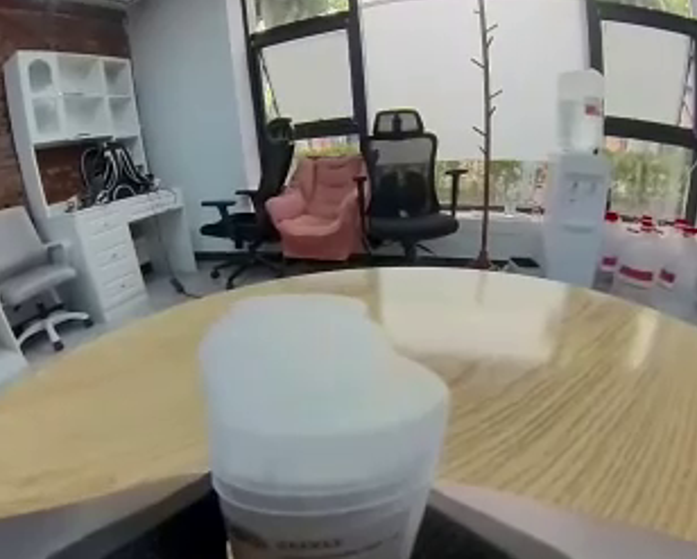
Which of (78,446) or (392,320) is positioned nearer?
(78,446)

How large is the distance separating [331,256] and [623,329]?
1.957 meters

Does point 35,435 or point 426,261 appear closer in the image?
point 35,435

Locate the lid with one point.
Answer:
(322, 390)

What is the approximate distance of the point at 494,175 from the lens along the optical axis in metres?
2.514

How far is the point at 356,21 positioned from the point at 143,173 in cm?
213.5

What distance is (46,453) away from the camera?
0.442 ft

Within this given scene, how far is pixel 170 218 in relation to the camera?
269.7cm

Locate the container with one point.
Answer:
[320, 548]

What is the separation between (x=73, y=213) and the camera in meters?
1.691

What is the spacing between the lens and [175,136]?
107.58 inches

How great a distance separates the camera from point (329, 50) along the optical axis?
2478 millimetres

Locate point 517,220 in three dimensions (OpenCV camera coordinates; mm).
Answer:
(1176, -419, 2284)

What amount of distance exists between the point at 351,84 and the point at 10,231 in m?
2.642

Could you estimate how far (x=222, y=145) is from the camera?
8.747 ft

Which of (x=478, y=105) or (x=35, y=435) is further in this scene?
(x=478, y=105)

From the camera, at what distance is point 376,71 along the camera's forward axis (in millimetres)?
2461

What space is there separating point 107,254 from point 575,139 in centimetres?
296.4

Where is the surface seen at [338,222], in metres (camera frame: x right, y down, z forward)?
(-0.059, -0.349, 2.083)
